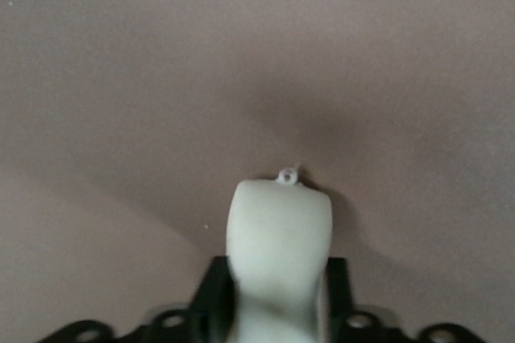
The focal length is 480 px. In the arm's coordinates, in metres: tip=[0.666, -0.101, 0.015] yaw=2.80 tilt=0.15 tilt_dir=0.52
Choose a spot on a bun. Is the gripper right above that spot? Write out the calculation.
Bun: pixel (278, 275)
Going straight down, the gripper lands at: (277, 303)
Error right in the image: about 0.003 m
Error up in the image: about 0.018 m
Image right, in the arm's axes = (cos(yaw), sin(yaw)) = (cos(2.80), sin(2.80)) = (-0.942, 0.335)
Image up, in the arm's axes = (-sin(yaw), cos(yaw)) = (-0.335, -0.942)
Move = error right * image right + error up * image up = 0.003 * (-0.942, 0.335) + 0.018 * (-0.335, -0.942) = (-0.009, -0.016) m
Target = tip + move = (0.666, -0.101) + (-0.009, -0.016) = (0.657, -0.117) m
Distance to move = sqrt((-0.009)^2 + (-0.016)^2) = 0.018 m
Lined up (within 0.02 m)? 0.018 < 0.02, so yes
